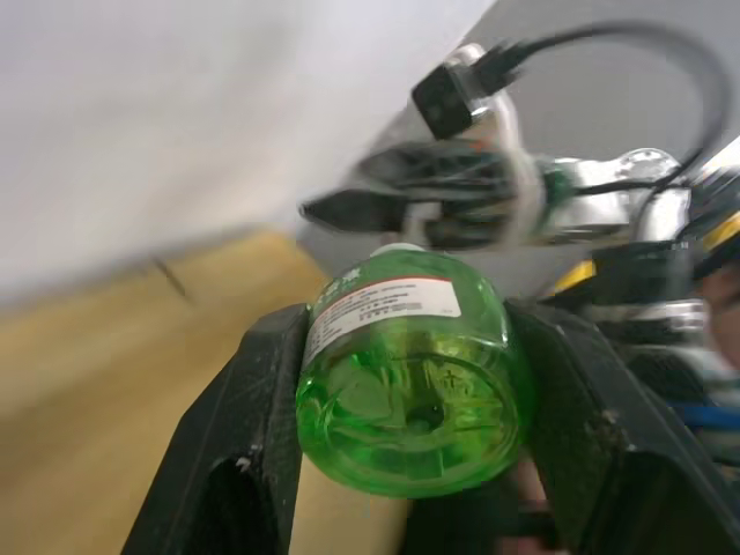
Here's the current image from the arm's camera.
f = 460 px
What distance is the spot at (398,360) from the camera at? Answer: About 73 mm.
Can you tell how far the spot at (489,383) is from the camera? Answer: About 74 mm.
I'm checking: the spot at (389,394) further than 60 mm from the camera? True or false? Answer: True.
What distance separates the spot at (297,362) from the spot at (389,394)? Answer: About 17 mm.
the camera and the spot at (448,355) less than 40 mm apart? True or false? Answer: False.
Am I right that the spot at (252,424) is closer to the camera than the spot at (297,362), or not? True or false? Answer: True.
